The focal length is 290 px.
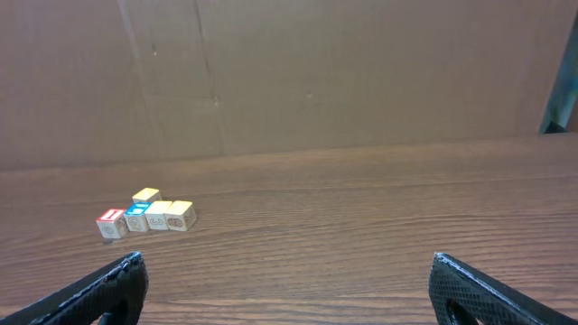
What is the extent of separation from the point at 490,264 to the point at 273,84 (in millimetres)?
449

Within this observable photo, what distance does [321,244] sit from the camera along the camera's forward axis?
369mm

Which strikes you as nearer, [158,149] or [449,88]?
[449,88]

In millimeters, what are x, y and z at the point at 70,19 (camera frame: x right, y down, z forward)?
(-402, -265, 541)

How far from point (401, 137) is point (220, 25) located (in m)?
0.42

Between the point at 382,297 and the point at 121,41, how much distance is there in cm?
61.0

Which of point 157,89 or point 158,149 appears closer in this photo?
point 157,89

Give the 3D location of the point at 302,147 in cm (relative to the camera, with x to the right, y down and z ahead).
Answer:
(3.6, -3.0, 63.6)

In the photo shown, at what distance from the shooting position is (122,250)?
0.39 m

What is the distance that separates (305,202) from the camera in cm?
45.5

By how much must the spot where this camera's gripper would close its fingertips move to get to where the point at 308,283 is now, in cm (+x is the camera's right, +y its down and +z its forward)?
(2.4, 9.7, 22.2)

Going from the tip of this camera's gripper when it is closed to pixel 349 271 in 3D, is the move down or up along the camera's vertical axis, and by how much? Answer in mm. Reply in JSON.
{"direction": "down", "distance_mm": 88}

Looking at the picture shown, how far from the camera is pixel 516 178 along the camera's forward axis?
462 millimetres

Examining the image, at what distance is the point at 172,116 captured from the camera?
2.019 ft

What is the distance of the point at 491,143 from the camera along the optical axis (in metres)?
0.58

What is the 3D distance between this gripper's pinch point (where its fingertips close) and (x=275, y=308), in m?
0.23

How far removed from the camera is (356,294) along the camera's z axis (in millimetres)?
298

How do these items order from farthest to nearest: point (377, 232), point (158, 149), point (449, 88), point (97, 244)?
point (158, 149), point (449, 88), point (97, 244), point (377, 232)

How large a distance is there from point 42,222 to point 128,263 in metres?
0.52

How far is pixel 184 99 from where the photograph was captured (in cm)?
60.0

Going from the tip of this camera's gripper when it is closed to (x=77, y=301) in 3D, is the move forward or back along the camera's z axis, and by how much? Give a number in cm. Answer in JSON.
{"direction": "back", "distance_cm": 3.0}

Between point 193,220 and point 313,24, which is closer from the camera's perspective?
point 193,220

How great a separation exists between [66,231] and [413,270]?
1.610ft

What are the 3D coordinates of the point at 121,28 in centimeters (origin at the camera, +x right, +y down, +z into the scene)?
(-30.9, -24.9, 54.4)

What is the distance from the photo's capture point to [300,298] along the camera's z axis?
301mm

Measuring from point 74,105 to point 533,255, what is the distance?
0.81 meters

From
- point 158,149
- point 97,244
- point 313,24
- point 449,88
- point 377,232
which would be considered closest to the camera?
point 377,232
